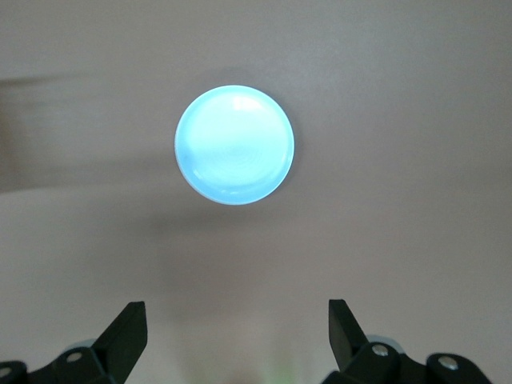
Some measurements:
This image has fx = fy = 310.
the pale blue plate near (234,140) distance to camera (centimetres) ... 50.1
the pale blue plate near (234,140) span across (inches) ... 7.5
